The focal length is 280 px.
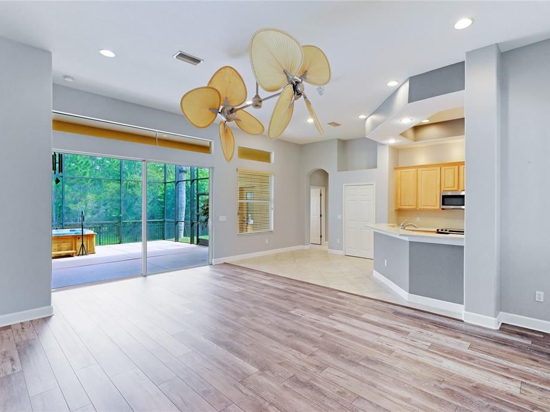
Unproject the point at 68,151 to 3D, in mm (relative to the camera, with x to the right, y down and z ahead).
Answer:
(-3364, -894, 4827)

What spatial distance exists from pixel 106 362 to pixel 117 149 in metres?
3.89

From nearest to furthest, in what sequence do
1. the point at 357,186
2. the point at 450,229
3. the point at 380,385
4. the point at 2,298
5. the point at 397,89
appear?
the point at 380,385 < the point at 2,298 < the point at 397,89 < the point at 450,229 < the point at 357,186

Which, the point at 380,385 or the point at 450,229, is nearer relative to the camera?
the point at 380,385

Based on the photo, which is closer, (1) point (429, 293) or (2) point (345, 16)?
(2) point (345, 16)

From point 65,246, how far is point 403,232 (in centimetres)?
627

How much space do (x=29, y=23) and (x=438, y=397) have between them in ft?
16.9

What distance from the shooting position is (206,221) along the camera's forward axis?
22.5ft

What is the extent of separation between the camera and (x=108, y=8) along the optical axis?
2826 millimetres

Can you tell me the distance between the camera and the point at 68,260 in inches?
255

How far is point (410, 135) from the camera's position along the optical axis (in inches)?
258

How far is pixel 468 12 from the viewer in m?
2.66

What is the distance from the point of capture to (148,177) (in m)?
5.77

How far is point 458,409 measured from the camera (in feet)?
6.15

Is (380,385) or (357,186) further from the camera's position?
(357,186)

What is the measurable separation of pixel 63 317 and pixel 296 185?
656 cm

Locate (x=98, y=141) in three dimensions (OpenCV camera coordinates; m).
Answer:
(-3.04, -1.12, 5.11)

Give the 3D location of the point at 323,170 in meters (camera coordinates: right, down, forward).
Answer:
(1.61, -1.18, 9.29)

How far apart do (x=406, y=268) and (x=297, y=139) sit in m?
5.32

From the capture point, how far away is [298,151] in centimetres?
900

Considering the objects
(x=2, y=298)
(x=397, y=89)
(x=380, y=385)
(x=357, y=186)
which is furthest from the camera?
(x=357, y=186)

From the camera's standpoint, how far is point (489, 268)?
3.17 meters

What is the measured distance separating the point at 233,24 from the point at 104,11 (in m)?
1.24
